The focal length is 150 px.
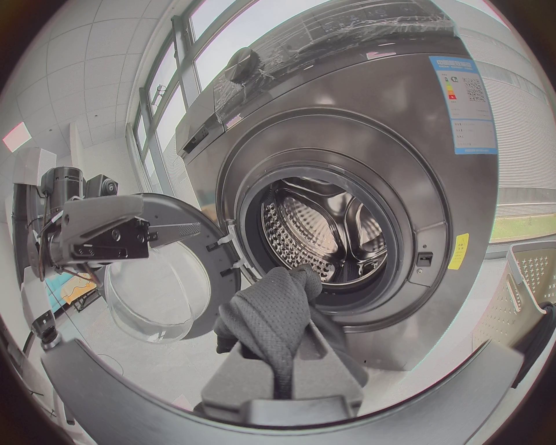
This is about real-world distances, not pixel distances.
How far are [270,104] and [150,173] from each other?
11.502 ft

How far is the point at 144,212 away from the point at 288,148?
1.090ft

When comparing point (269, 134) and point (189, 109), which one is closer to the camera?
point (269, 134)

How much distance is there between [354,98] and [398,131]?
59 millimetres

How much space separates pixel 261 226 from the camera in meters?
0.39

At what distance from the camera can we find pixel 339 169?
174 mm

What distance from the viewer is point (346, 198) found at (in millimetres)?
447

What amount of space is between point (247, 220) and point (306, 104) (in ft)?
0.79

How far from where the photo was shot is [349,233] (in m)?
0.50

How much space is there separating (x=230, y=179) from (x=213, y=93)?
6.68 inches

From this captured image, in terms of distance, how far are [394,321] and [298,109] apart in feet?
1.27

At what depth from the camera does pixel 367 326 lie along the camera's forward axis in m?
0.25

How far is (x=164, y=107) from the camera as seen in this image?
1355mm

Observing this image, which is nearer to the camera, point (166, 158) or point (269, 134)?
point (269, 134)

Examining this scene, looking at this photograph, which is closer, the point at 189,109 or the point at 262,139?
the point at 262,139

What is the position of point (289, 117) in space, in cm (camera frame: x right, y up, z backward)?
(1.4, 13.8, -17.3)

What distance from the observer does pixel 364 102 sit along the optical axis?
12.0cm

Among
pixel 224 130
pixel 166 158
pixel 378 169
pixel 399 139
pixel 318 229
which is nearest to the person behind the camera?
pixel 399 139

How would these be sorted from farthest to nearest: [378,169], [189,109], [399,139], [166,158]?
[166,158] → [189,109] → [378,169] → [399,139]

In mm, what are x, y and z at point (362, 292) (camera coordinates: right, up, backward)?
(171, -145, -268)

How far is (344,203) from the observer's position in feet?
1.50

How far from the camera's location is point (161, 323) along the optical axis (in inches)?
12.01

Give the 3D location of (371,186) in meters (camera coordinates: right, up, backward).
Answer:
(0.113, 0.044, -0.163)
